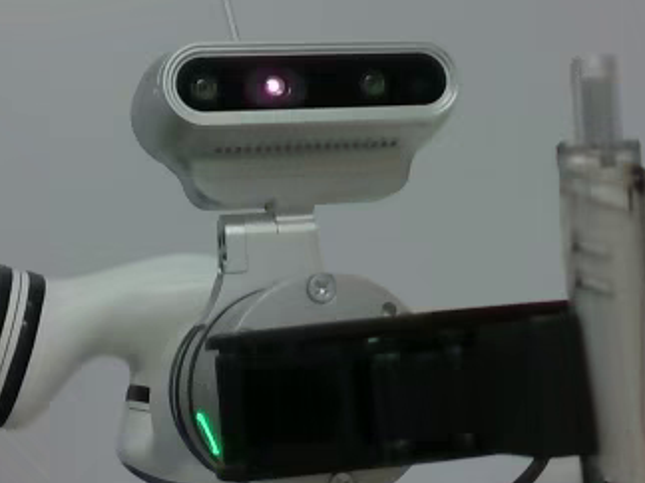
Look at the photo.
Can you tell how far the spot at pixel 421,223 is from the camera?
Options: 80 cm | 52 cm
80 cm
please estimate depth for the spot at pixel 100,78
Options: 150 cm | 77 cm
77 cm
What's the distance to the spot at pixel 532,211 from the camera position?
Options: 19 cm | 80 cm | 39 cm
80 cm
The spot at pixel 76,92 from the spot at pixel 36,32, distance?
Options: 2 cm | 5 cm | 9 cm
5 cm
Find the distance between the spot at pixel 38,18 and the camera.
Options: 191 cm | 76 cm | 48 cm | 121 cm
76 cm
